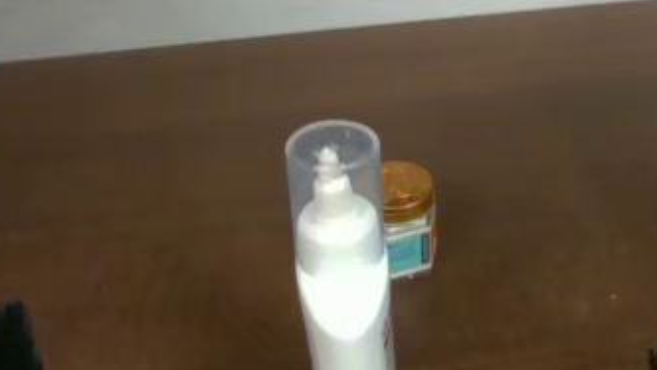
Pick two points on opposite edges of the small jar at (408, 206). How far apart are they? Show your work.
Real span ≈ 5.9 cm
Opposite edges: (406, 162), (412, 274)
Span in the image = sqrt((412 - 406)^2 + (274 - 162)^2) = 112 px
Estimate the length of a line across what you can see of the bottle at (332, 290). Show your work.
Real span ≈ 2.8 cm
Opposite edges: (298, 293), (389, 287)
Span in the image = sqrt((389 - 298)^2 + (293 - 287)^2) = 91 px
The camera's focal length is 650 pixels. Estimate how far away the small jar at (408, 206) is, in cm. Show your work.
Depth = focal length * real span / span in the image = 650 * 5.9 / 112 = 34.2 cm
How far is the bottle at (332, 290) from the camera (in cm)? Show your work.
Depth = focal length * real span / span in the image = 650 * 2.8 / 91 = 20.0 cm
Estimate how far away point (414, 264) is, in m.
0.329
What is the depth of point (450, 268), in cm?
34.0
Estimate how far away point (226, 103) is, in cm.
52.2
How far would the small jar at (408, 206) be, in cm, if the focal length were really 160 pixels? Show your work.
Depth = focal length * real span / span in the image = 160 * 5.9 / 112 = 8.4 cm
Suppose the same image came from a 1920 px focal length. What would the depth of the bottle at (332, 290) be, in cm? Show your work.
Depth = focal length * real span / span in the image = 1920 * 2.8 / 91 = 59.1 cm
